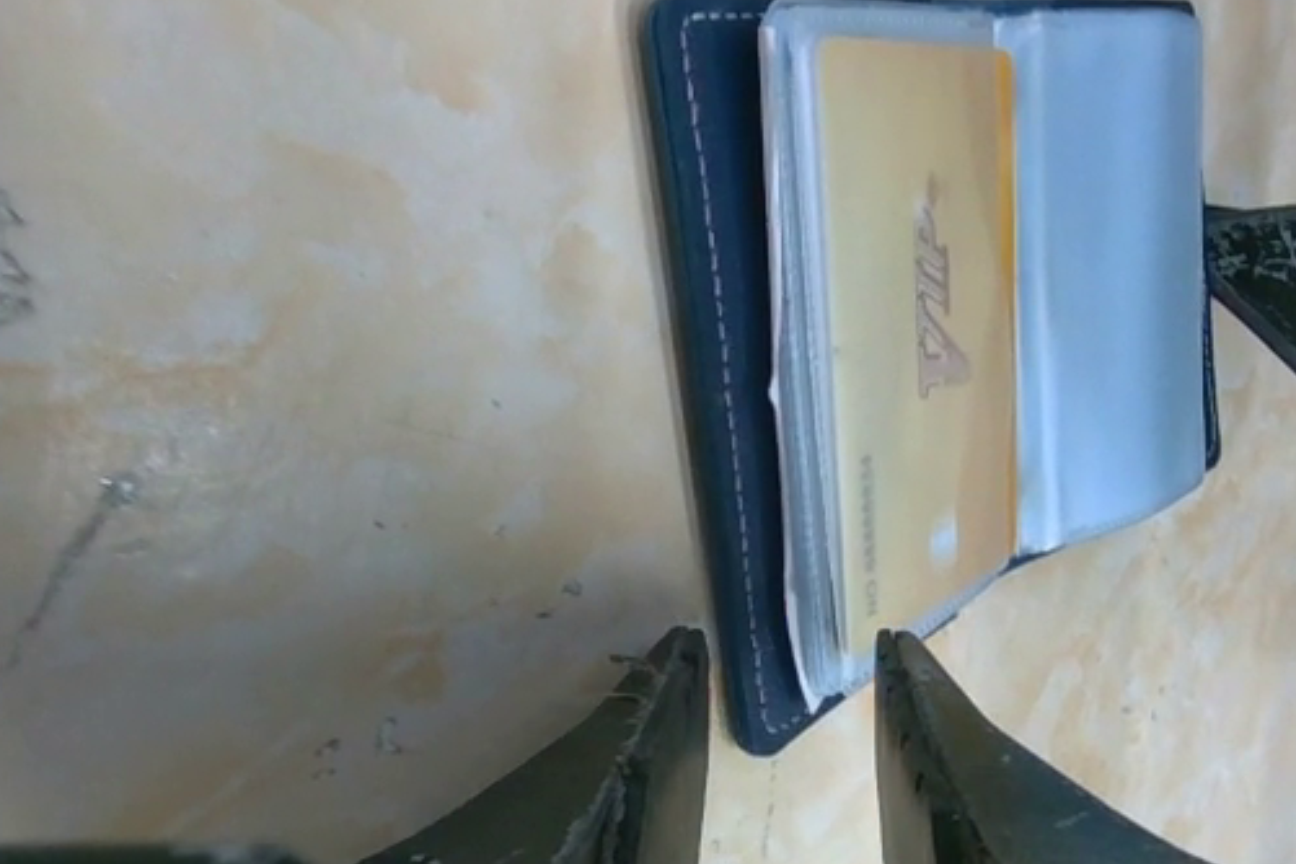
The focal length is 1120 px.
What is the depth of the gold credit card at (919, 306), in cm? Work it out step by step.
Actual span ≈ 8.6 cm
Endpoints: (911, 42), (929, 614)
Span in the image = √((929 - 911)² + (614 - 42)²) = 572 px
Depth = focal length · actual span / span in the image = 1120 · 8.6 / 572 = 16.8 cm
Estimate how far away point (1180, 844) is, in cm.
33.2
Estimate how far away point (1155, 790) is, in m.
0.308
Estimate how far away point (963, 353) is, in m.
0.178
